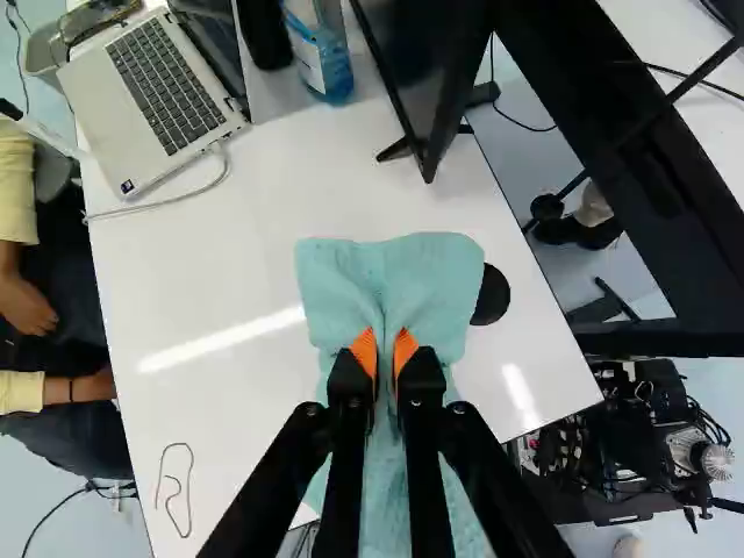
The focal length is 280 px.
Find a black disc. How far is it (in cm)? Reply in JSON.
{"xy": [493, 295], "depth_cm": 37.0}
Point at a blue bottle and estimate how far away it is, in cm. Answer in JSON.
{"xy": [324, 59], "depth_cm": 36.7}
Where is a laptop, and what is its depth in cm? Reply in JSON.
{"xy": [157, 99], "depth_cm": 42.9}
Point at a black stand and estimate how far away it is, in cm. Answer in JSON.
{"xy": [399, 149], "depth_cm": 40.4}
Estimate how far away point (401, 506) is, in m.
0.16
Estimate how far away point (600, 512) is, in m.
0.87
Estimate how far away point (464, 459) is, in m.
0.11
